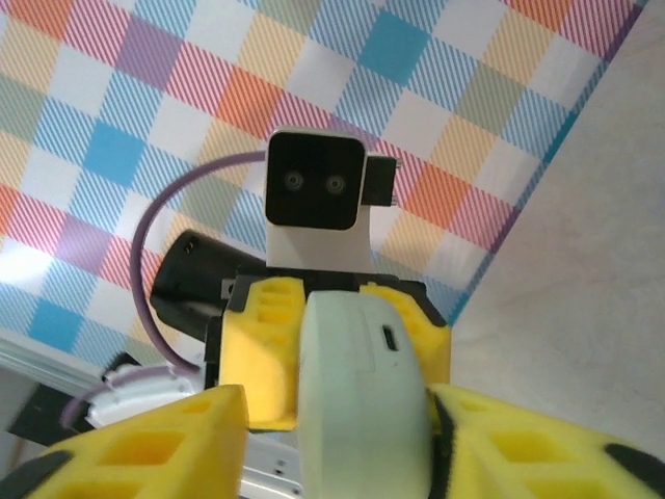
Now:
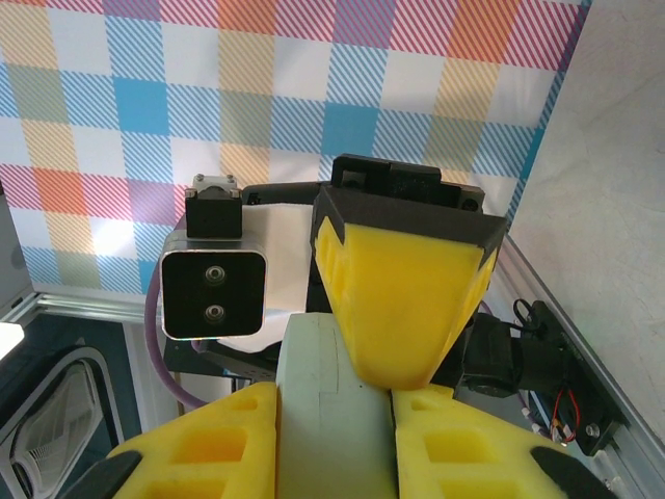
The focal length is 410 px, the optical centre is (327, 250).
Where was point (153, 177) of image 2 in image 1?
[95, 221]
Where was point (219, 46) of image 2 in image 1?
[209, 131]
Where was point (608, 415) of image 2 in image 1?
out of view
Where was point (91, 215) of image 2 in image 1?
[10, 237]
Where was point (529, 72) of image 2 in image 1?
[466, 244]
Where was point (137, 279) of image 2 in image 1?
[30, 318]
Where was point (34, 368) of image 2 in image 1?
out of view
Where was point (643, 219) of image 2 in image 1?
[534, 404]
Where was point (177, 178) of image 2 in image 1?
[119, 229]
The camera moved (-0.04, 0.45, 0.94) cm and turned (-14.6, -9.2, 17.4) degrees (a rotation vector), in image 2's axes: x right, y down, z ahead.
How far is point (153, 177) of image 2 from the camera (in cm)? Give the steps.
Same point in image 1: (95, 221)
Lens distortion: small
With the camera's turn undone = (95, 221) rotated by (14.6, 9.2, -17.4) degrees = (156, 179)
Shift in x = 156 - 153 = 3 px, too small to triangulate
Depth ≈ 74.3 cm
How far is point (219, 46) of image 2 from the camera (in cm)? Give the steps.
Same point in image 1: (209, 131)
Lens distortion: small
With the camera's turn undone = (209, 131) rotated by (14.6, 9.2, -17.4) degrees = (221, 51)
Shift in y = 51 - 46 = 5 px, too small to triangulate
Depth ≈ 63.1 cm
